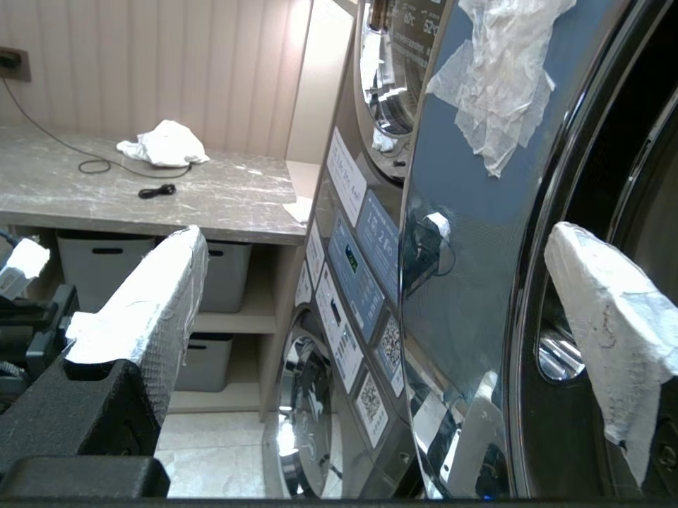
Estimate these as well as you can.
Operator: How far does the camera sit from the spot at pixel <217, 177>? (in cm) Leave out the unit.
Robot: 147.4
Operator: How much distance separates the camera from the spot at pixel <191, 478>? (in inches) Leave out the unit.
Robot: 60.6
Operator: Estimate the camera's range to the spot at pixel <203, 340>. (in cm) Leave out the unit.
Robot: 159.9
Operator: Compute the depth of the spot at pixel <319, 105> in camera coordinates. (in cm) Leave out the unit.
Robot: 160.5
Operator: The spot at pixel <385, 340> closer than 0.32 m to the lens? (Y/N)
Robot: N
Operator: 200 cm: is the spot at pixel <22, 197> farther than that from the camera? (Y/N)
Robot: N
